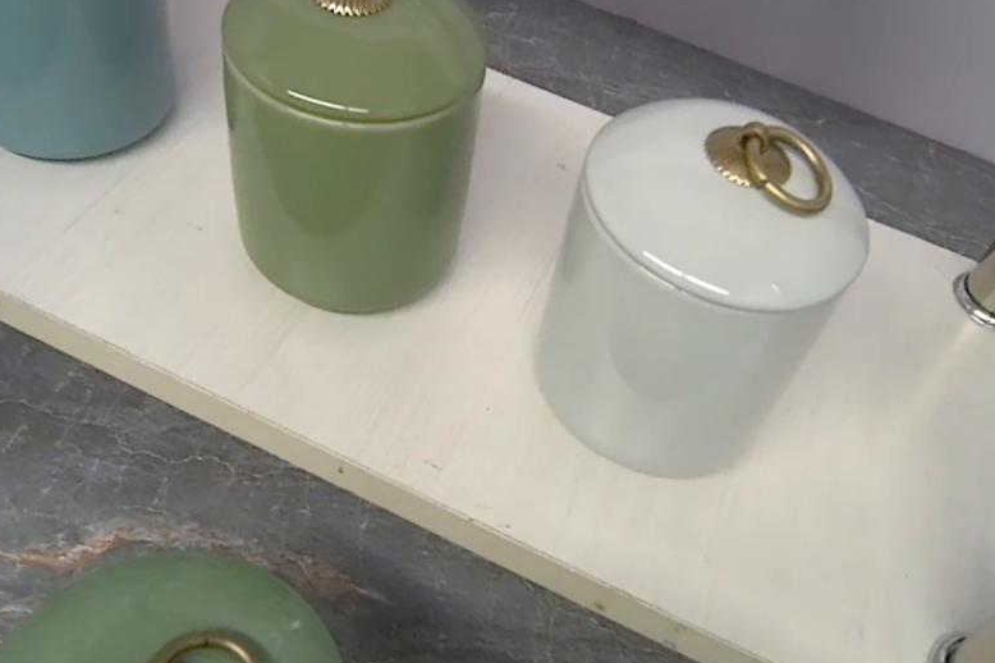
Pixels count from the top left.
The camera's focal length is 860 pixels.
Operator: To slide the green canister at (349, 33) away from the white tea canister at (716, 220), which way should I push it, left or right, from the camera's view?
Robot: left
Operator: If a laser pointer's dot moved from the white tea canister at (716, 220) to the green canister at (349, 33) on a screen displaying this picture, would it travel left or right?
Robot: left
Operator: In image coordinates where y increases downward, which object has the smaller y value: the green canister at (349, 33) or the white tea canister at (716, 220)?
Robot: the green canister
